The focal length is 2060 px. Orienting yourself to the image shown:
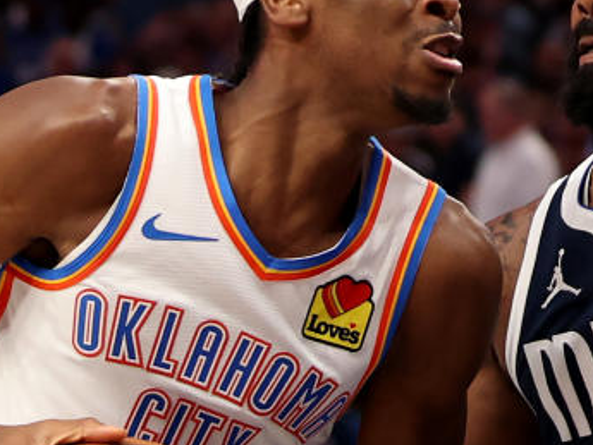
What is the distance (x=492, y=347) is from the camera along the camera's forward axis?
397 cm

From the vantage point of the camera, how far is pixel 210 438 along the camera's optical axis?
3.59 meters

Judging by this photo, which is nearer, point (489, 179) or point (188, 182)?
point (188, 182)

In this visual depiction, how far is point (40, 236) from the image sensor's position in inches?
141

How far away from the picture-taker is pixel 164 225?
140 inches

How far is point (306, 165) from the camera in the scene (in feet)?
12.1

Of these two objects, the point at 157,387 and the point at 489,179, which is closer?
the point at 157,387

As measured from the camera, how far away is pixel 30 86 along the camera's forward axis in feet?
12.0

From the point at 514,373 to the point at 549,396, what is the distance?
12cm

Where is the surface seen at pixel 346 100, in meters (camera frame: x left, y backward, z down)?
(-0.09, -3.68, -0.22)

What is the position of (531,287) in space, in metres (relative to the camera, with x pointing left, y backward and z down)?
(-0.44, -3.83, 0.12)

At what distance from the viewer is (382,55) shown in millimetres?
3646

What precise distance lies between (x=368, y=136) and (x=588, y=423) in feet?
2.14

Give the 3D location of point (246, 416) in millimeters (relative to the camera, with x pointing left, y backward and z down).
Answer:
(87, -3585, 338)

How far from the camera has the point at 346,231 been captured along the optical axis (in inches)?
145

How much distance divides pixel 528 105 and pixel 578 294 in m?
6.48

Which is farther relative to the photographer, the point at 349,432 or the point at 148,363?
the point at 349,432

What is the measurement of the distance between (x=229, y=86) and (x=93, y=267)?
19.4 inches

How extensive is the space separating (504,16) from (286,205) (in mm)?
8971

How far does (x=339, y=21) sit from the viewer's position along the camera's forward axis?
3693mm

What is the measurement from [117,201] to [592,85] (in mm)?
881
